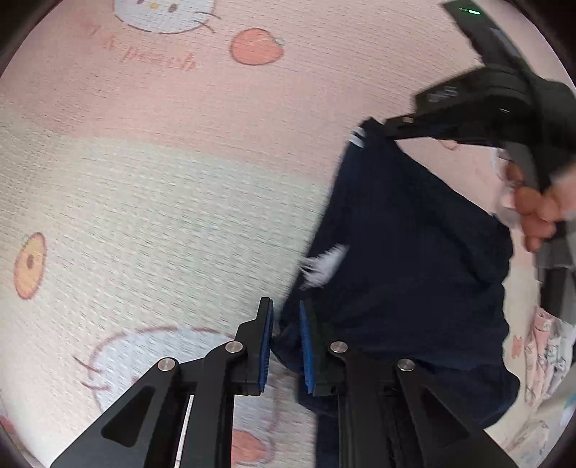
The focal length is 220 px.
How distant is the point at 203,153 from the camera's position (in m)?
0.172

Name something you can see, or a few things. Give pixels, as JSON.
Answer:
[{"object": "dark navy garment", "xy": [414, 252]}, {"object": "pale pink patterned garment", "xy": [544, 360]}]

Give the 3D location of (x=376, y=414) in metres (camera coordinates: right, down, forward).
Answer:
(0.023, 0.044, 0.041)

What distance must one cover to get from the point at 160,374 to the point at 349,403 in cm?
5.7

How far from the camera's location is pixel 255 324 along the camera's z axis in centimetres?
8.6

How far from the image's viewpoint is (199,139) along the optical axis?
174 mm

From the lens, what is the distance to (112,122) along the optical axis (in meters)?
0.164

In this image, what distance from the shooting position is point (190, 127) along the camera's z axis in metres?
0.175

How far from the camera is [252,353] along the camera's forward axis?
7.0cm

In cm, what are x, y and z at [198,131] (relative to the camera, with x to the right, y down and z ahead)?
(-8.0, -10.3, 17.5)

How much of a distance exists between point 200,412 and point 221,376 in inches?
0.58

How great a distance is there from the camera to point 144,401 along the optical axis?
0.147 ft

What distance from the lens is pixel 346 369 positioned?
60 millimetres

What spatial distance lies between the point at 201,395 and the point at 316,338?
4.7 cm
